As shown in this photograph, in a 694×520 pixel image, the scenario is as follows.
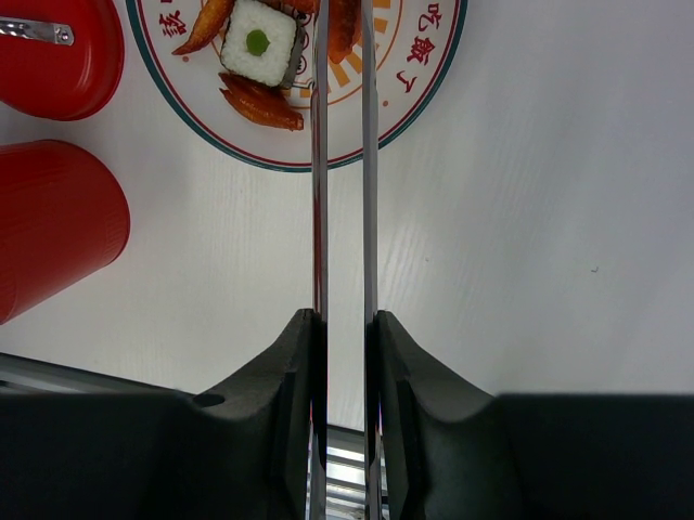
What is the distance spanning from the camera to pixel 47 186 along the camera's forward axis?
263mm

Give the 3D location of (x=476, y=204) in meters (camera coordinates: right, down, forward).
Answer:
(0.086, -0.042, 0.293)

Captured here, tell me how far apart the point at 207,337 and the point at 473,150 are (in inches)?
10.24

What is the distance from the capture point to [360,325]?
340 millimetres

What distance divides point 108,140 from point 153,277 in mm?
110

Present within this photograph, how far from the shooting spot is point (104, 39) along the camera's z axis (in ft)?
0.885

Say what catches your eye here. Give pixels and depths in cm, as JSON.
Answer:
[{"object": "roll", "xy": [258, 41], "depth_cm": 24.6}, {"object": "plate", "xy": [428, 99], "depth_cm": 25.0}]

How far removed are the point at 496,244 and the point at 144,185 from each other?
10.35 inches

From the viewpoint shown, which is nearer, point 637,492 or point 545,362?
point 637,492

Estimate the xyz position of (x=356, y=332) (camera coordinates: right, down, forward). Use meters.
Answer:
(0.004, 0.054, 0.343)

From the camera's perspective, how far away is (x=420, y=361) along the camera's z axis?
9.7cm

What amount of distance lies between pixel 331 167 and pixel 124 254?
0.193m

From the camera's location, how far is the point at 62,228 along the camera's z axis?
26.7 centimetres

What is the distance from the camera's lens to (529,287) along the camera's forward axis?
1.021 ft

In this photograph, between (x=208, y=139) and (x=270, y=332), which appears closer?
(x=208, y=139)

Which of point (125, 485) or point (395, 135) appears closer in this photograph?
point (125, 485)

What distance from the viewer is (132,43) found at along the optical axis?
281 millimetres

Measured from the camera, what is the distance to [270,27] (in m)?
0.243
